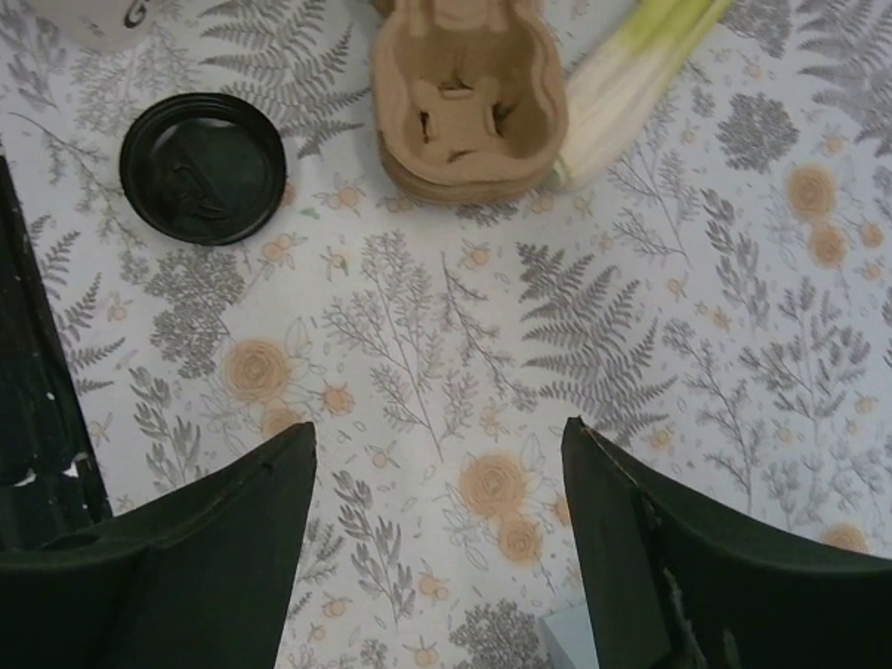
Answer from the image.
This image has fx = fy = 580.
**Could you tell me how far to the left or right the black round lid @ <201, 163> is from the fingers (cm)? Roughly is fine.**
The TCP must translate sideways to align with the black round lid @ <201, 163>, by 15 centimeters to the left.

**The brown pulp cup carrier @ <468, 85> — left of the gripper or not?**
No.

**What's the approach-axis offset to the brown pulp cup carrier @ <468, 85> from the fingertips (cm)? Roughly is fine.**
Along where the gripper points, the separation between its tips and the brown pulp cup carrier @ <468, 85> is 28 centimeters.

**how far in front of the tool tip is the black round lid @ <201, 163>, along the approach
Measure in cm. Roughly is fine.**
Looking down the gripper's axis, the fingertips are behind the black round lid @ <201, 163> by 24 centimeters.

